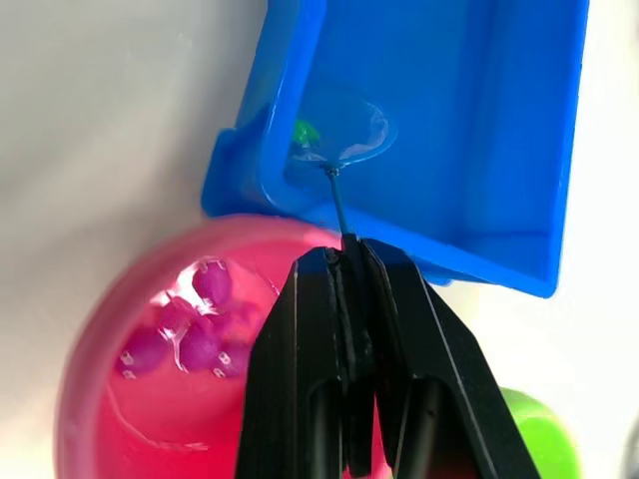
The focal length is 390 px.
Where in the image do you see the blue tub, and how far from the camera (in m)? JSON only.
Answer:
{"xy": [478, 120], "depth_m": 0.272}

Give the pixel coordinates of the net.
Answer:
(349, 136)

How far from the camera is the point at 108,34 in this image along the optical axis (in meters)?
0.169

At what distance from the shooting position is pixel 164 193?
17.7 centimetres

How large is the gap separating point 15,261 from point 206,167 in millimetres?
85

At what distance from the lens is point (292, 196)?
13.7 centimetres

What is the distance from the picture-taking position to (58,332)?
6.06 inches

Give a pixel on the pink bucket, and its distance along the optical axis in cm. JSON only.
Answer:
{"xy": [150, 399], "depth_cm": 16.0}

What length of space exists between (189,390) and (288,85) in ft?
0.434

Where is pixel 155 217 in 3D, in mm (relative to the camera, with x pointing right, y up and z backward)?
(-73, 9, -174)

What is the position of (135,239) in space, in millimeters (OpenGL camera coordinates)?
(-81, -1, -170)

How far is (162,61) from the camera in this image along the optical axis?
0.180m

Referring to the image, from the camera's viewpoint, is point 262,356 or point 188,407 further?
point 188,407

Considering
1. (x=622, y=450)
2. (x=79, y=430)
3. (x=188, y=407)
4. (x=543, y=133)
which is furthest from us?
(x=622, y=450)

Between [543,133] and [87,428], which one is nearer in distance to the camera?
[87,428]

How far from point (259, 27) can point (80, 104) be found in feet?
0.318

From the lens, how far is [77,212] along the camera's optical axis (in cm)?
16.0

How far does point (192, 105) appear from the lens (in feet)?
0.608

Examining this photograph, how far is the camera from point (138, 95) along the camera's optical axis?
6.85 inches

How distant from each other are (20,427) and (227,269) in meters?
0.095
